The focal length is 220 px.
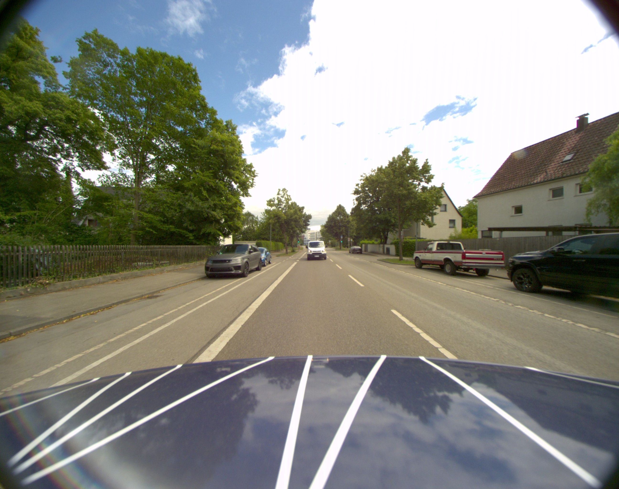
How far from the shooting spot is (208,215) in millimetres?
17757

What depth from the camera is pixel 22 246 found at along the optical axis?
6136 millimetres

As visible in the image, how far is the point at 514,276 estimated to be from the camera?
7.70 metres

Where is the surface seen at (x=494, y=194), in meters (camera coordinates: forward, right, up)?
(19.56, 16.55, 4.73)

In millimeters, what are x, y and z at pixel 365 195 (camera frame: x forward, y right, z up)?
(35415, 8981, 8294)

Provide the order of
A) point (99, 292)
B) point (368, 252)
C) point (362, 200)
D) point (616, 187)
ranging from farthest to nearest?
point (368, 252)
point (362, 200)
point (616, 187)
point (99, 292)

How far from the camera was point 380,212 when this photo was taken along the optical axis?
37.5 metres

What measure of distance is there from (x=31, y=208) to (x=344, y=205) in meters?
56.1

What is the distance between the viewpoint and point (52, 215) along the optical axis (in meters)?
16.4

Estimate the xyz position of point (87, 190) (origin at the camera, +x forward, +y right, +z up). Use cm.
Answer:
(1784, -1834, 459)

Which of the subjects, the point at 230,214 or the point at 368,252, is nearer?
the point at 230,214

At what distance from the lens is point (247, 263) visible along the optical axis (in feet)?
36.6

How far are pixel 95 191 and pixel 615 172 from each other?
33340 millimetres

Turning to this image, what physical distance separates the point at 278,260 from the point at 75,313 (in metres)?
19.0

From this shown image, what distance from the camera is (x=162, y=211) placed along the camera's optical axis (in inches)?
704

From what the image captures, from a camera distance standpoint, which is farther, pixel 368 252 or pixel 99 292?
pixel 368 252

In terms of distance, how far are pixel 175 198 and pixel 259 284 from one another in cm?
1106

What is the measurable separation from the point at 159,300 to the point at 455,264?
12715 millimetres

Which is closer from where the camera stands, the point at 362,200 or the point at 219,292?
the point at 219,292

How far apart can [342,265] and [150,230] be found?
51.9 ft

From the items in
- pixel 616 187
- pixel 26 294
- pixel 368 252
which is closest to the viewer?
pixel 26 294

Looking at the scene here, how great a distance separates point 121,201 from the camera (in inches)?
695

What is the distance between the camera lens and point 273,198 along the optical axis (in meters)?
35.9
